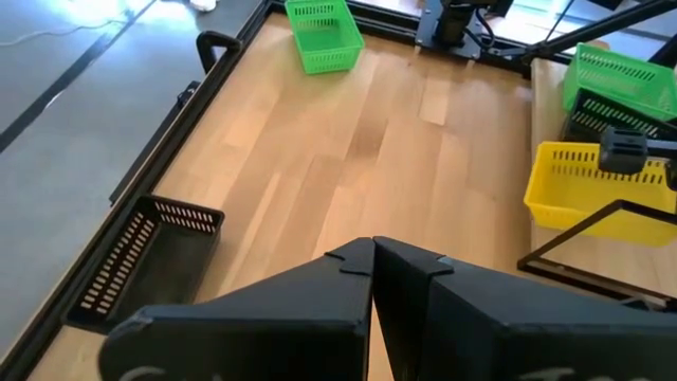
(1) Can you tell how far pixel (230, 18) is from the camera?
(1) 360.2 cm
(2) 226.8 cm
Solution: 2
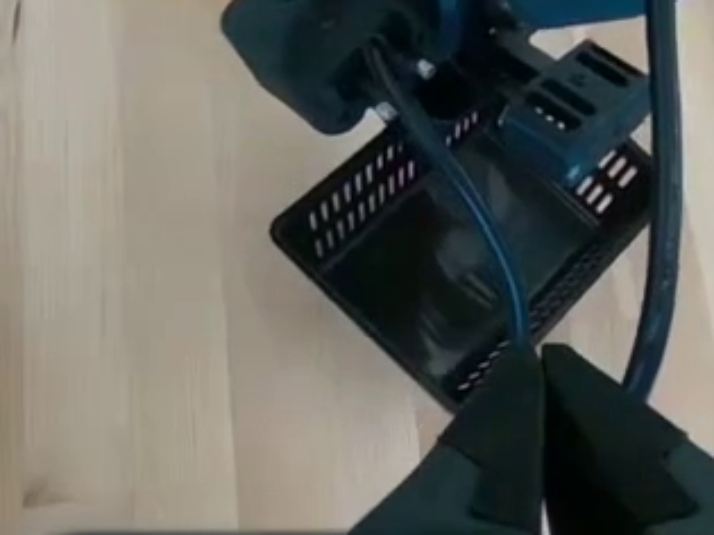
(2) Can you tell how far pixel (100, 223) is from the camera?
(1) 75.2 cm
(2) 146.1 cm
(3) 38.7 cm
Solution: 3
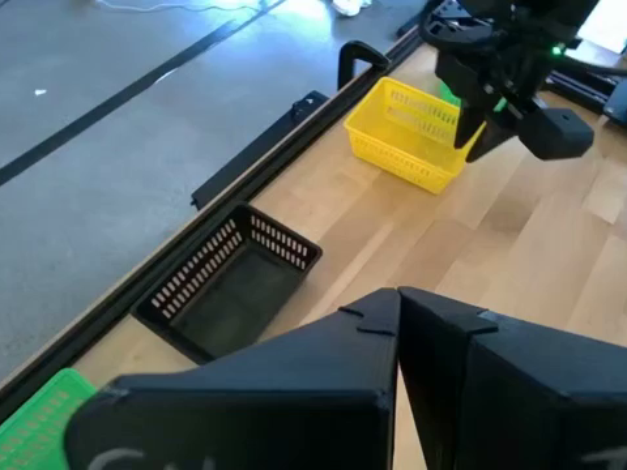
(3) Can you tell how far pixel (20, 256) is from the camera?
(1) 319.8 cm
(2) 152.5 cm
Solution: 2
